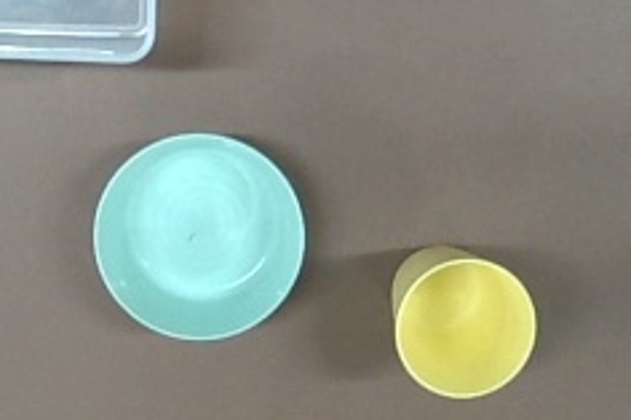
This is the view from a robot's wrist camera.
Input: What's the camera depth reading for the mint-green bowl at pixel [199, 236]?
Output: approximately 24.9 in
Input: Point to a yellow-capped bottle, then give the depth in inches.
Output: I can't answer that: there isn't a yellow-capped bottle in the photo.
